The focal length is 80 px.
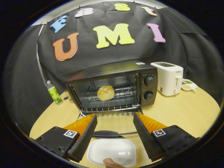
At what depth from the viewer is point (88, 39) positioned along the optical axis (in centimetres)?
55.5

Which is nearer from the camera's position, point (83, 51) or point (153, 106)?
point (153, 106)

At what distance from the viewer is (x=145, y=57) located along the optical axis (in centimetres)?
58.8

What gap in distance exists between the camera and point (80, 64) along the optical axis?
0.60 m

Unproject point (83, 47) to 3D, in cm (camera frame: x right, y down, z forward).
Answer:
(-25.9, -37.2, 57.0)

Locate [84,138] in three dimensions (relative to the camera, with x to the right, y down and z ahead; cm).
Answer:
(-3.5, 7.6, 6.7)

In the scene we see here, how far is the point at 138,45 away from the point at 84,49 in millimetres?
474

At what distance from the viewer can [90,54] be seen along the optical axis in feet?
1.93

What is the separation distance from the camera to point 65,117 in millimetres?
307

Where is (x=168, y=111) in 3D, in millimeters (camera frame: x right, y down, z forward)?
(221, 123, 221)

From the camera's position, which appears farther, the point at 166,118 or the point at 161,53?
the point at 161,53

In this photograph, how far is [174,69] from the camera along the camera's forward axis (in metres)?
0.24

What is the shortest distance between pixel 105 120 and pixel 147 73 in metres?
0.25

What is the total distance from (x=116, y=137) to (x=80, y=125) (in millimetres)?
131

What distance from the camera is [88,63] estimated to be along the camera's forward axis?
0.60 m

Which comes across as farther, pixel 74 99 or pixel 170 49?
pixel 170 49

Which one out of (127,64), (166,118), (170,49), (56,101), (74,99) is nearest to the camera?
(166,118)

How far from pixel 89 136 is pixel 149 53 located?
0.73 m

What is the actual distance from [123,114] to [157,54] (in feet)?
2.21

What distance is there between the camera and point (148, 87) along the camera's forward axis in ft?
0.74

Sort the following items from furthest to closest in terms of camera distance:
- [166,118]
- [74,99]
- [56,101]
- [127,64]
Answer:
[56,101]
[127,64]
[74,99]
[166,118]

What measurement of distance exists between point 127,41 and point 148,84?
1.808 feet

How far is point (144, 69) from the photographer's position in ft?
0.68
